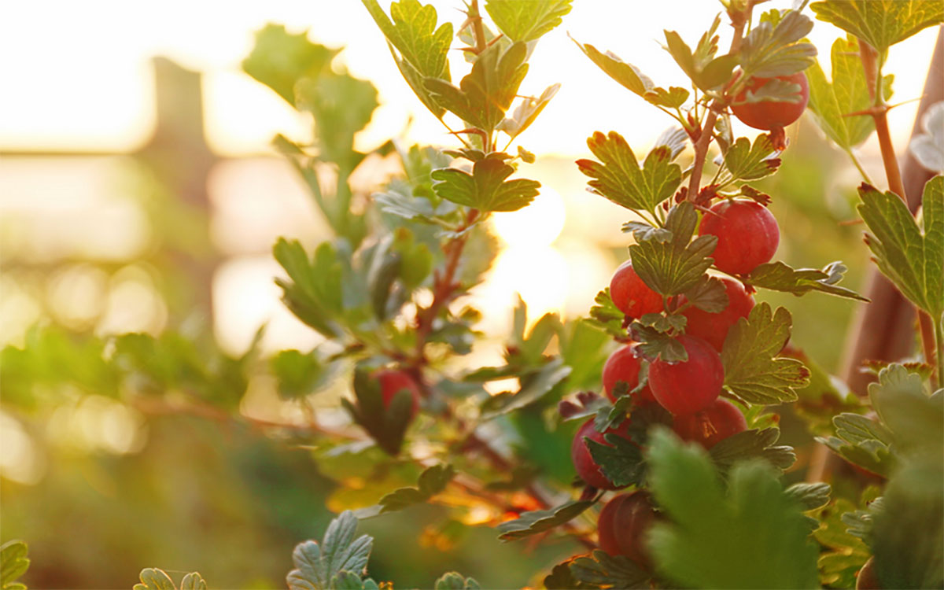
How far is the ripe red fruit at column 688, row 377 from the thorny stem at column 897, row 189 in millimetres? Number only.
95

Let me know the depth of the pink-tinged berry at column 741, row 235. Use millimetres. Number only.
242

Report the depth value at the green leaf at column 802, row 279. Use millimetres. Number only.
239

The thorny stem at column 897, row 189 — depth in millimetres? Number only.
280

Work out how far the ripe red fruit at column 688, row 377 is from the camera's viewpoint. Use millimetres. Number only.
235

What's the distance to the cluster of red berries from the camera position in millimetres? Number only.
235

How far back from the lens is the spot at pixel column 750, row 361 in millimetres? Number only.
247

